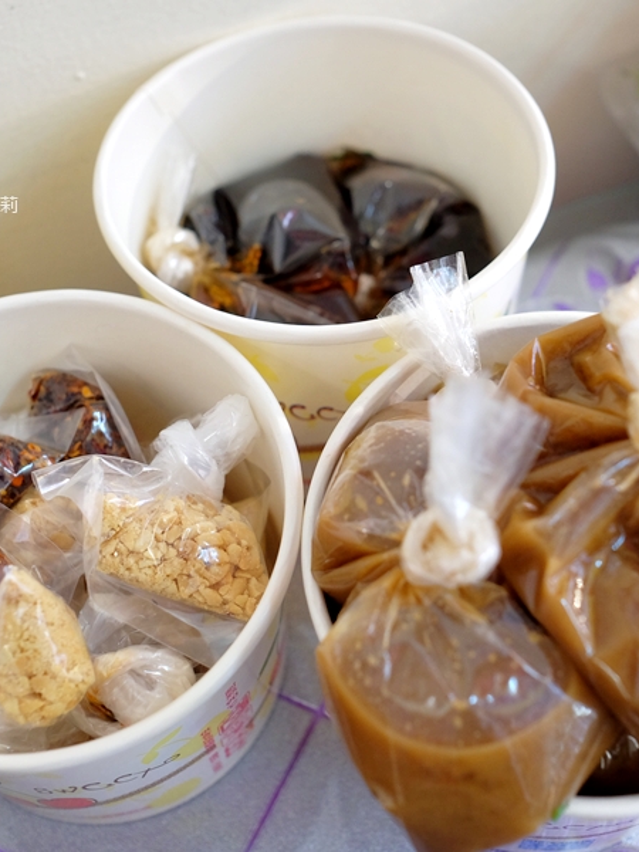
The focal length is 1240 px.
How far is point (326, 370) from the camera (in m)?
0.375
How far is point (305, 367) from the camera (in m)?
0.375
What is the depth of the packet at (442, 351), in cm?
32.5
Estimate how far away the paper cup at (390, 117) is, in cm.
42.4
